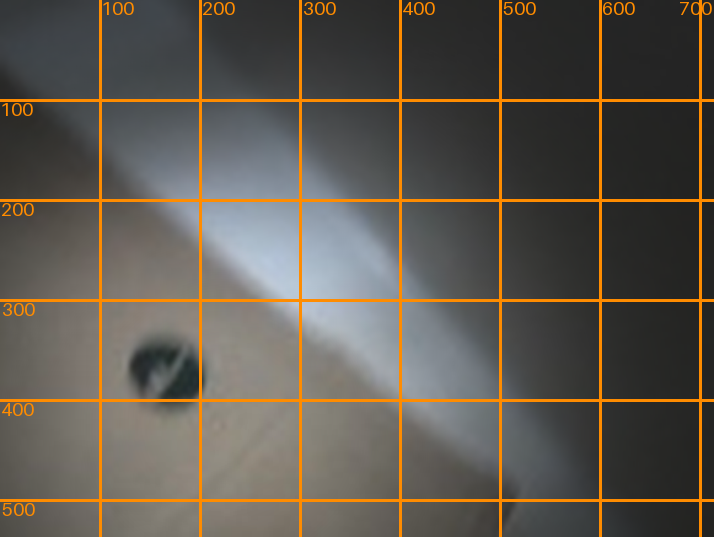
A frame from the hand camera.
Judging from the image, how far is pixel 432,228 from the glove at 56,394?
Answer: Just about 89 millimetres.
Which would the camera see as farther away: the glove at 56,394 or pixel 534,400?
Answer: The more distant is pixel 534,400.
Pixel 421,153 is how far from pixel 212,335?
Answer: The distance is about 60 millimetres.
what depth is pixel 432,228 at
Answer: It's roughly 256 millimetres from the lens.
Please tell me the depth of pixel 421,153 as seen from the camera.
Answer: Pixel 421,153 sits about 248 millimetres away.
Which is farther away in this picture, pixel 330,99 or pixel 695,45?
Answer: pixel 330,99
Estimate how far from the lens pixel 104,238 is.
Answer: It's roughly 232 millimetres from the lens.
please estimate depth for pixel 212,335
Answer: Depth: 229 millimetres.
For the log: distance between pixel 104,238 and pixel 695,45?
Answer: It comes to 119 millimetres.
